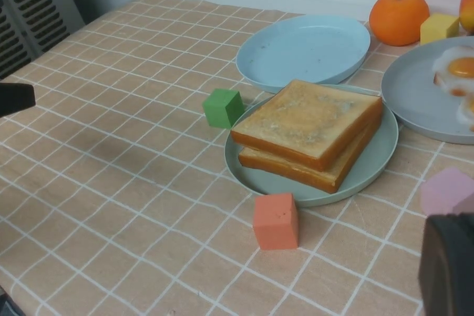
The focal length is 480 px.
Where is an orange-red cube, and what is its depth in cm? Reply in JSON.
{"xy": [276, 220], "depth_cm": 41.0}
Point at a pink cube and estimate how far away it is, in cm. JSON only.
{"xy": [450, 192], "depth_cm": 39.4}
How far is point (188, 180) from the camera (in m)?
0.526
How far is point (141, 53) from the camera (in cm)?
79.1
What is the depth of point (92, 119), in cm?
66.8
